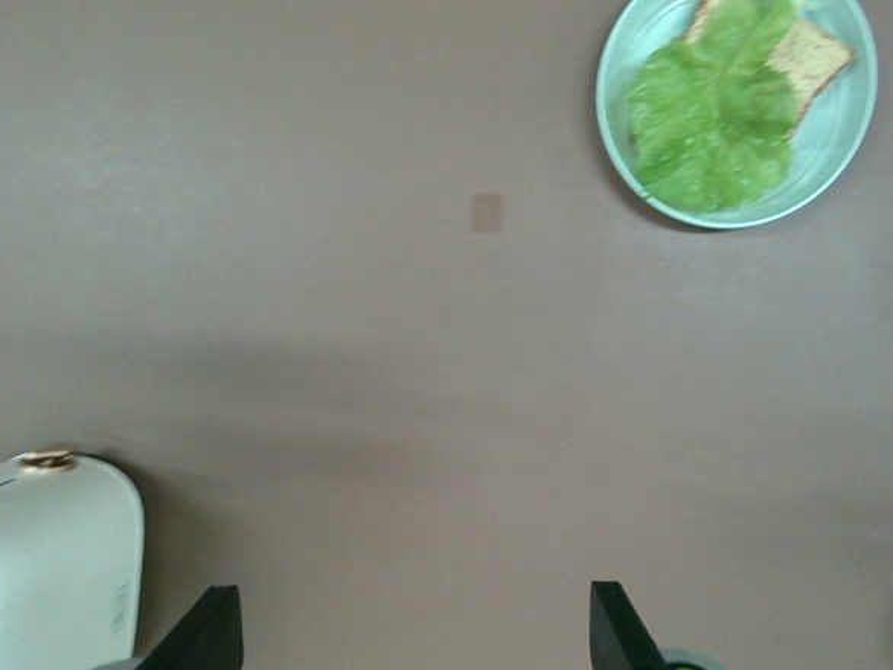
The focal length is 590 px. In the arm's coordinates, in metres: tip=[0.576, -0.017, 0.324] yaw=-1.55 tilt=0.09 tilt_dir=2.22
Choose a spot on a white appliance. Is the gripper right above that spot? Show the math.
White appliance: pixel (40, 577)
Spot straight below the gripper: (472, 390)
Error right in the picture: about -0.294 m
Error up in the picture: about -0.107 m
Picture right, in the arm's axes = (cos(yaw), sin(yaw)) = (cos(-1.55), sin(-1.55)) = (0.021, -1.000)
Picture up, in the arm's axes = (-sin(yaw), cos(yaw)) = (1.000, 0.021)
Move = error right * picture right + error up * picture up = -0.294 * (0.021, -1.000) + (-0.107) * (1.000, 0.021) = (-0.113, 0.292) m
Goal = tip + move = (0.576, -0.017) + (-0.113, 0.292) = (0.463, 0.275) m
Length of the move = sqrt((-0.113)^2 + 0.292^2) = 0.313 m
Lined up (within 0.02 m)? 0.313 >= 0.02, so no
